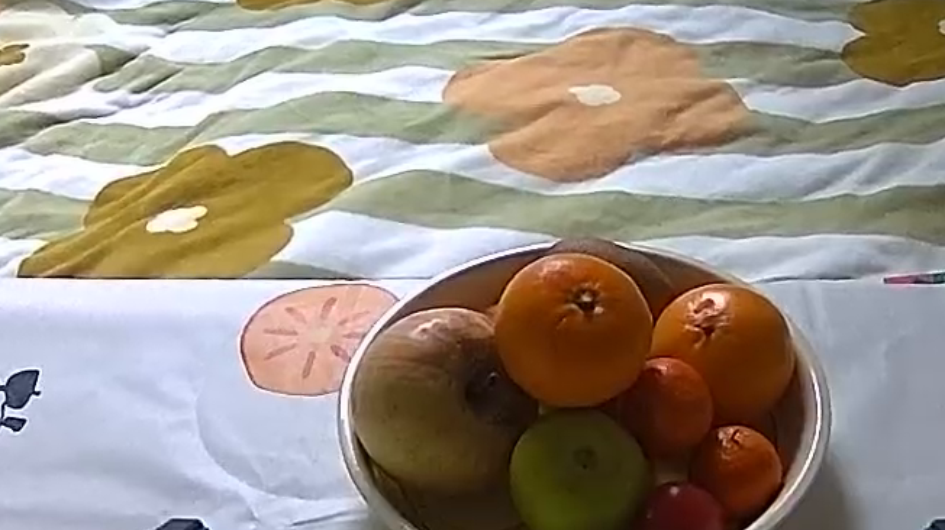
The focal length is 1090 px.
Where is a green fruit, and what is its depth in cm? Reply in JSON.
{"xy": [577, 480], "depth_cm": 38.7}
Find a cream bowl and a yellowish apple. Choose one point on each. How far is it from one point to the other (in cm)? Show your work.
Cream bowl: pixel (799, 465), depth ~ 40.8 cm
Yellowish apple: pixel (429, 422), depth ~ 39.3 cm
Difference in the image plane ~ 14.2 cm
Depth difference = 40.8 - 39.3 = 1.5 cm
Distance = sqrt(difference in the image plane**2 + depth difference**2) = sqrt(14.2**2 + 1.5**2) = 14.3 cm
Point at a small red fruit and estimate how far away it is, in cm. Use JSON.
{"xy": [683, 523], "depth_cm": 38.7}
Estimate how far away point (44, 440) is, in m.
0.466
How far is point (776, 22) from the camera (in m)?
1.160
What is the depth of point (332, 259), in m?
0.838
